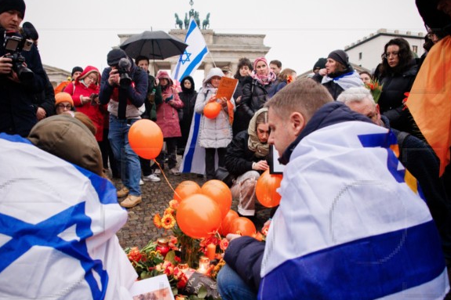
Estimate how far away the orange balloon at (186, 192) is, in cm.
333.0
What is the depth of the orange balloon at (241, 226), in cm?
312.3
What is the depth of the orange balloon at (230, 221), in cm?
319.9
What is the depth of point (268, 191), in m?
3.102
